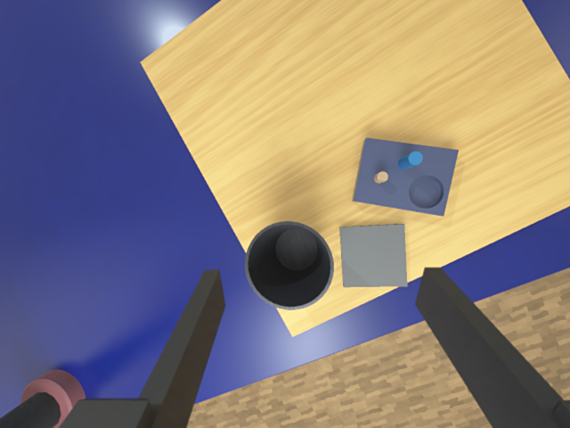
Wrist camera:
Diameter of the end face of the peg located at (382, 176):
1.1 centimeters
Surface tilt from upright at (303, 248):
90°
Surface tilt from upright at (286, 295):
9°
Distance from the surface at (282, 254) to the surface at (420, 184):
18.0 centimeters
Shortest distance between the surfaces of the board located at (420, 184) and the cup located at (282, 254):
5.8 centimeters
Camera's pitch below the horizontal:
81°
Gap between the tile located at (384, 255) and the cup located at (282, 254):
2.4 centimeters
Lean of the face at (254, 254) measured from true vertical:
10°
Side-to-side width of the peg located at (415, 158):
1.3 centimeters
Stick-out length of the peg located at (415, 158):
3.2 centimeters
